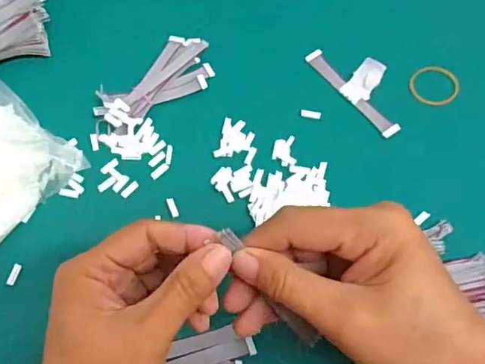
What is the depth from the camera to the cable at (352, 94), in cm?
37.3
